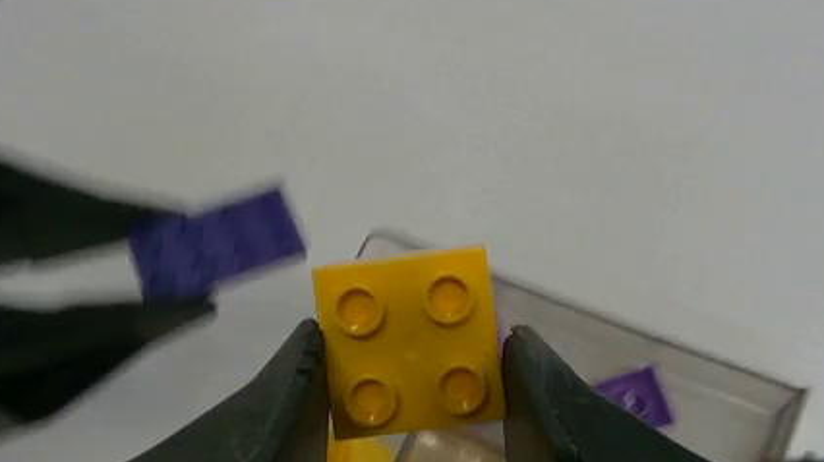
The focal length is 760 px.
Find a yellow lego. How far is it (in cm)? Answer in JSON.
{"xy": [409, 323], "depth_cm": 13.4}
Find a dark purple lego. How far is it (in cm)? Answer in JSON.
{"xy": [184, 256], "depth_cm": 29.0}
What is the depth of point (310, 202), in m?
0.500
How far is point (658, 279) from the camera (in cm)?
41.7
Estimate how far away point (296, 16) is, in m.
0.564
